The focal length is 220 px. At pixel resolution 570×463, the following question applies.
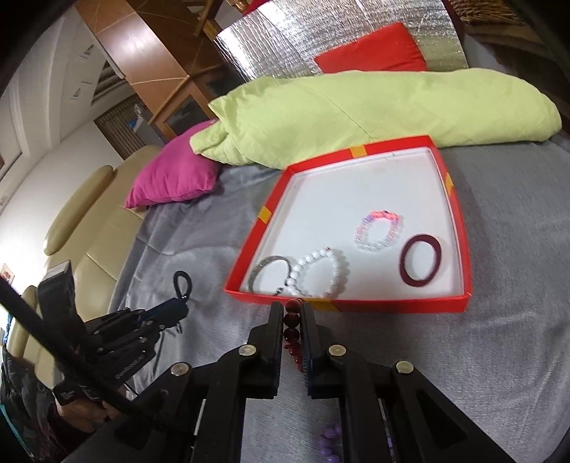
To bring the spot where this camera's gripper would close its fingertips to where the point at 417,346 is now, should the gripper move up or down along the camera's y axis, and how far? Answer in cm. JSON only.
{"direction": "down", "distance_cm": 4.0}

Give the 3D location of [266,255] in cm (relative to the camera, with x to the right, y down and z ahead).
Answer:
(-3.1, 0.6, 31.0)

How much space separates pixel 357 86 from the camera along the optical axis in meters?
0.29

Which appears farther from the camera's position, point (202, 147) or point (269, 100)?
point (202, 147)

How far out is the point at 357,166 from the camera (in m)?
0.33

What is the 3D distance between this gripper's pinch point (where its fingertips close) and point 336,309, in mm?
81

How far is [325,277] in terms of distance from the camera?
0.762 feet

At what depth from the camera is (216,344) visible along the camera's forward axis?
9.98 inches

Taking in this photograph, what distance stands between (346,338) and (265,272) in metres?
0.14

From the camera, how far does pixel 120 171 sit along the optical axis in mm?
799

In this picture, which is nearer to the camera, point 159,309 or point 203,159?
point 159,309

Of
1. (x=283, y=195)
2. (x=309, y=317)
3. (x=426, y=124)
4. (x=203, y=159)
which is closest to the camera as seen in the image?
(x=309, y=317)

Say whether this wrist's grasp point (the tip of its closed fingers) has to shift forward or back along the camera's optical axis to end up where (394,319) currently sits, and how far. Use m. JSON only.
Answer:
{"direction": "forward", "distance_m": 0.038}

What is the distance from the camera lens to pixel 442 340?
13.2cm

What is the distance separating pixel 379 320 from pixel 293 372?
0.09m

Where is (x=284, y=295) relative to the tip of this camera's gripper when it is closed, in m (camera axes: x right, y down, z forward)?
(-0.006, 0.013, 0.115)

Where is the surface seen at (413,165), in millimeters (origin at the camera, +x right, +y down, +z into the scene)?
(182, -126, 265)

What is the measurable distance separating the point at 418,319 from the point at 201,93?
1.06 m

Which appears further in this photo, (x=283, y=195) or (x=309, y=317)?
(x=283, y=195)

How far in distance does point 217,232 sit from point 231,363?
0.40 m

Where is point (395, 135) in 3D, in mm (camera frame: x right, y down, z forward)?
(180, -195, 299)

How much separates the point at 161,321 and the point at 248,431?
0.470 feet

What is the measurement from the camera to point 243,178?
0.57 metres

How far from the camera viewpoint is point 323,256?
0.818ft

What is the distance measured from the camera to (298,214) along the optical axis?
0.33 meters

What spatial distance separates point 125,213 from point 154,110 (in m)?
0.64

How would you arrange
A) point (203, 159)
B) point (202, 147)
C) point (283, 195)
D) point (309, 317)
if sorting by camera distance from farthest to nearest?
1. point (203, 159)
2. point (202, 147)
3. point (283, 195)
4. point (309, 317)
